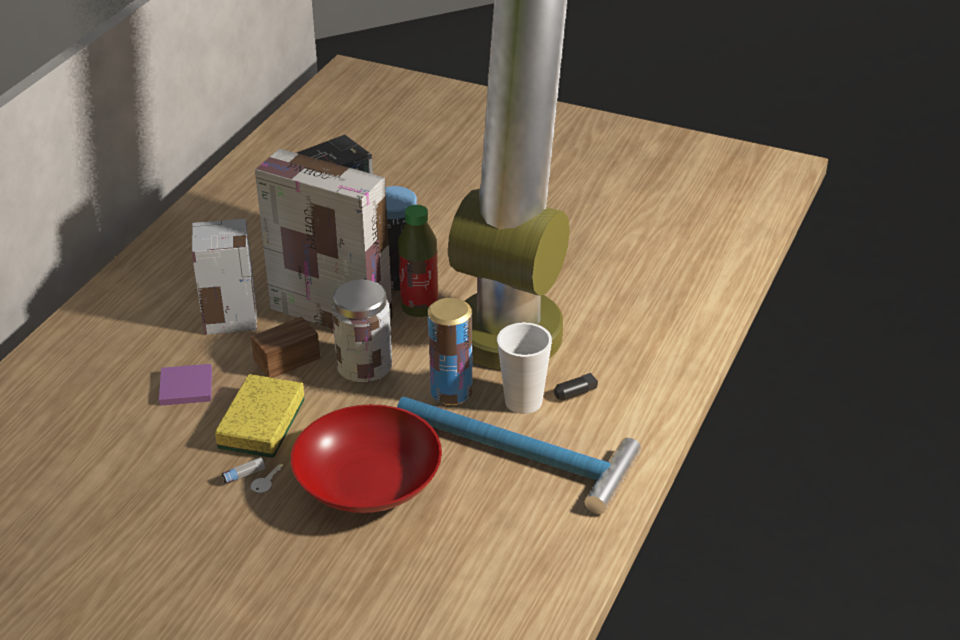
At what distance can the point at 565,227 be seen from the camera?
188.7 centimetres

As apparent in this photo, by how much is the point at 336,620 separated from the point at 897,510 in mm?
1629

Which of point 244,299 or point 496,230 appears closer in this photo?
point 496,230

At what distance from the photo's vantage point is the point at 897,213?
3733 millimetres

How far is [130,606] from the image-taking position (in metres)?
1.62

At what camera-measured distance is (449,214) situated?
7.273 ft

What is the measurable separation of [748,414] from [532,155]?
1.49 metres

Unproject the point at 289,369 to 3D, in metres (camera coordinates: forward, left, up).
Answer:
(1.932, 0.245, -0.064)

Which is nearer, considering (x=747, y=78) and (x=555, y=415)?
(x=555, y=415)

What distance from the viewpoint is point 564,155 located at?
2345mm

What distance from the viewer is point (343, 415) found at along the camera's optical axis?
1.81m

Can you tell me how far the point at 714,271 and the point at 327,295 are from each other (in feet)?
1.78

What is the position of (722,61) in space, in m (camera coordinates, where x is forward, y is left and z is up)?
(4.365, -0.704, 0.750)

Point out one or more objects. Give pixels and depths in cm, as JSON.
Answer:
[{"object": "block", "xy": [285, 347], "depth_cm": 190.8}, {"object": "cup", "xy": [524, 365], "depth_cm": 180.6}]

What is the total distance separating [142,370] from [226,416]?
17.8 cm

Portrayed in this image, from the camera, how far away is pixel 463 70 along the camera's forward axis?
14.215ft

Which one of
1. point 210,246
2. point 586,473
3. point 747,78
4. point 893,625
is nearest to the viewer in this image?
point 586,473

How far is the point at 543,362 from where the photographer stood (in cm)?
181.6
